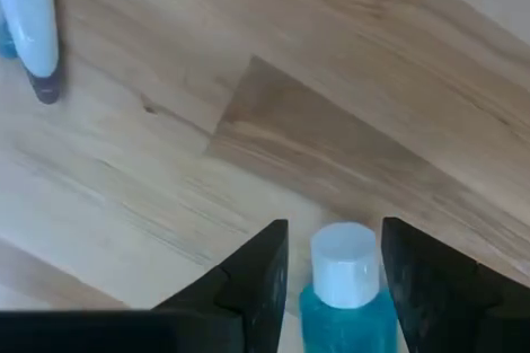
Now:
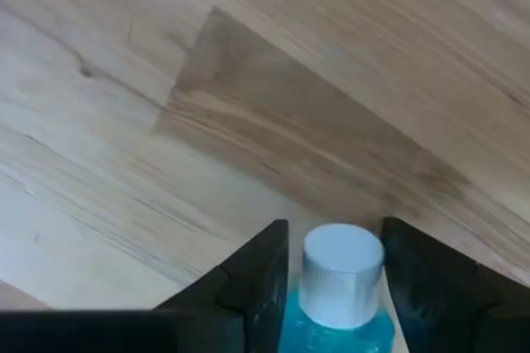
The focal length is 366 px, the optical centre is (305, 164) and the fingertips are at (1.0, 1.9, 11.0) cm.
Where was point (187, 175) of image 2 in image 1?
[233, 189]
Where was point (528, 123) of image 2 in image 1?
[516, 140]
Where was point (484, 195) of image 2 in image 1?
[481, 199]
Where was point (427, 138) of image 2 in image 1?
[431, 153]
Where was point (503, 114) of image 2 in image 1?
[495, 134]
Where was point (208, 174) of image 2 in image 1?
[251, 188]
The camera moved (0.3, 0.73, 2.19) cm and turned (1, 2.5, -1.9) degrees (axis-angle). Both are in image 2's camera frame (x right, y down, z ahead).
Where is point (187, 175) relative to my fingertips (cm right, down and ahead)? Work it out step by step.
In image 1: (233, 189)
Lens distortion: small
Without the rotation = (233, 189) rotated by (-1, -2.5, 1.9) degrees = (215, 193)
Parallax in x = 215 - 187 = 28 px
Pixels from centre = 215 - 305 = -90 px
Depth = (focal length * move right - pixels from centre * move ahead) / parallax = (366 * 0.3 - (-90) * 2.19) / 28 = (109.8 - (-197.1)) / 28 = 306.9 / 28 = 11.0 cm
Right of the camera = (x - centre x) * depth / focal length = (187 - 305) * 11.0 / 366 = -3.5 cm
Down from the camera = (y - centre y) * depth / focal length = (175 - 164) * 11.0 / 366 = 0.3 cm
Offset = (right, down, depth) - fingertips = (-3.5, 0.3, 11.0) - (1.0, 1.9, 11.0) = (-4.5, -1.6, 0.0) cm
Between the fingers? maybe
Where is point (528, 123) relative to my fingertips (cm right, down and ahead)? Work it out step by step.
In image 1: (516, 140)
Lens distortion: small
Without the rotation = (516, 140) rotated by (-1, -2.5, 1.9) degrees = (496, 153)
Parallax in x = 496 - 528 = -32 px
Pixels from centre = 496 - 305 = 191 px
Depth = (focal length * move right - pixels from centre * move ahead) / parallax = (366 * 0.3 - 191 * 2.19) / (-32) = (109.8 - 418.29) / (-32) = -308.49 / (-32) = 9.6 cm
Right of the camera = (x - centre x) * depth / focal length = (528 - 305) * 9.6 / 366 = 5.8 cm
Down from the camera = (y - centre y) * depth / focal length = (123 - 164) * 9.6 / 366 = -1.1 cm
Offset = (right, down, depth) - fingertips = (5.8, -1.1, 9.6) - (1.0, 1.9, 11.0) = (4.8, -3.0, -1.4) cm
Between the fingers? no
